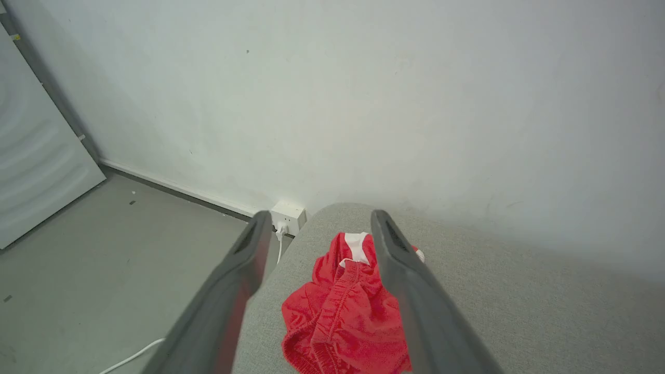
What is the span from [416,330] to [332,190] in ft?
1.921

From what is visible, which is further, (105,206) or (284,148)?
(105,206)

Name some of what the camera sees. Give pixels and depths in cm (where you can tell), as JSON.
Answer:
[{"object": "wall socket", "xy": [287, 213], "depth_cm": 72.6}, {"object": "white panel", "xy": [36, 172]}, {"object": "garment", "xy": [343, 306], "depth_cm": 23.7}]

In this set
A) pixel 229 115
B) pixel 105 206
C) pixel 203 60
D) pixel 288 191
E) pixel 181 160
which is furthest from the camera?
pixel 105 206

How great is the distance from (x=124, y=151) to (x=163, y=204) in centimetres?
27.8

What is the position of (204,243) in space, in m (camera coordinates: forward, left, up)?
(0.828, 0.410, -0.206)

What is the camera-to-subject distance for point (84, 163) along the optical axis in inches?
38.49

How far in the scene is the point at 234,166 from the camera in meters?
0.756

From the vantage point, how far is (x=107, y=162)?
3.653ft

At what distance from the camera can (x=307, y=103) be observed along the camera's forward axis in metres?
0.509

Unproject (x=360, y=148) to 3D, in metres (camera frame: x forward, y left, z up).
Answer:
(0.526, -0.063, 0.067)

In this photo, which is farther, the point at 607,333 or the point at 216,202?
the point at 216,202

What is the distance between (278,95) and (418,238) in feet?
1.262

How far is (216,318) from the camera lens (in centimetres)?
6.0

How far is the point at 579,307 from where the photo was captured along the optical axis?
31.0 cm

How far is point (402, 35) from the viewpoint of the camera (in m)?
0.367

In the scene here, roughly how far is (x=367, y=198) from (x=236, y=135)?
1.216 ft

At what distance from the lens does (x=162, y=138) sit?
2.689 feet
